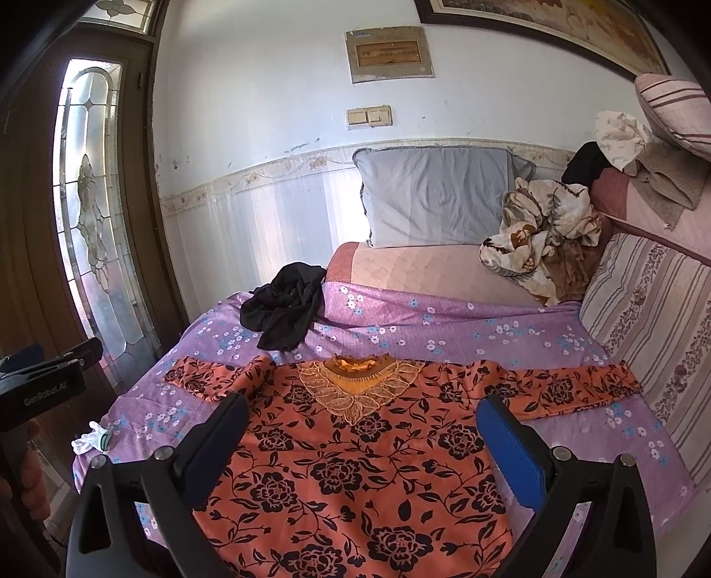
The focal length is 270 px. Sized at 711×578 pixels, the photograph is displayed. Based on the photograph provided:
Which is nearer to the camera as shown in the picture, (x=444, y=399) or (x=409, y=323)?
(x=444, y=399)

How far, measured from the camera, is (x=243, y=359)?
2.327 ft

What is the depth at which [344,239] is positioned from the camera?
107.3 cm

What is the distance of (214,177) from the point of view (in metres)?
1.02

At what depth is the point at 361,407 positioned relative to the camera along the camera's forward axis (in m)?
0.51

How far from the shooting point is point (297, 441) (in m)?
0.43

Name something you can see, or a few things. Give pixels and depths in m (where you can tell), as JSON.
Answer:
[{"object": "grey pillow", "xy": [436, 196], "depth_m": 0.853}, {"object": "white glove", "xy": [91, 438]}, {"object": "black crumpled garment", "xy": [287, 311], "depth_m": 0.805}]

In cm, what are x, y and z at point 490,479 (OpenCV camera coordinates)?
(19.0, 24.4, 31.5)

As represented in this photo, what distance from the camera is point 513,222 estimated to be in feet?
2.51

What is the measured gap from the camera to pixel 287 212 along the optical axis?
1.06 metres

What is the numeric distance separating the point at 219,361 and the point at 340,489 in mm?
544

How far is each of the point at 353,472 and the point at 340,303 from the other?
56.9 centimetres

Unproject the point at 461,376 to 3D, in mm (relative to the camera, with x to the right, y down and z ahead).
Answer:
(218, 136, 557)

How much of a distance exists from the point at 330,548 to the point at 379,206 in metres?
0.93

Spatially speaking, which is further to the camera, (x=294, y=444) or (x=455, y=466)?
(x=294, y=444)

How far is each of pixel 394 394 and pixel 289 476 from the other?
0.878 feet

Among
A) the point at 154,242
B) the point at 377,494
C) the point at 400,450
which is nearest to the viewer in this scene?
the point at 377,494

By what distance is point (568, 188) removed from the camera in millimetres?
639
